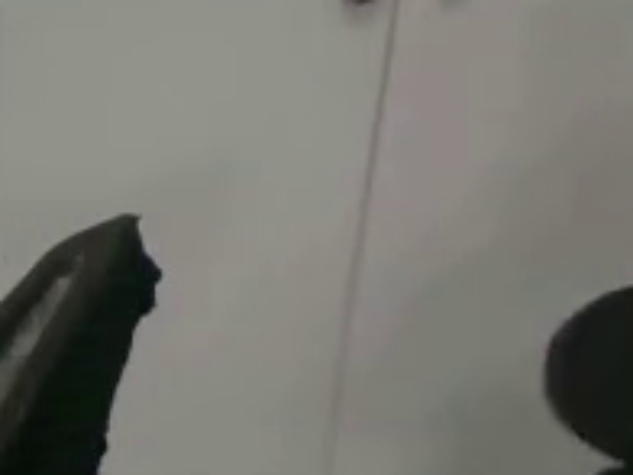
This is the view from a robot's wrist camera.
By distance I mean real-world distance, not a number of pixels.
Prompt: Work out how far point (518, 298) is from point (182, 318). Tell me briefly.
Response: About 16.9 cm, straight-line.

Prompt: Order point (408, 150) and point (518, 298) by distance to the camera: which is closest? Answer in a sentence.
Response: It looks like point (408, 150) is nearer.

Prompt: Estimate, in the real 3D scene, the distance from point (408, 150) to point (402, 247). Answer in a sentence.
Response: It comes to 4.1 cm.

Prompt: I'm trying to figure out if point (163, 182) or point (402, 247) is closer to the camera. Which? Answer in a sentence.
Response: That would be point (163, 182).

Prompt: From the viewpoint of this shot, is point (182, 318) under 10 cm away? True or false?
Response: False

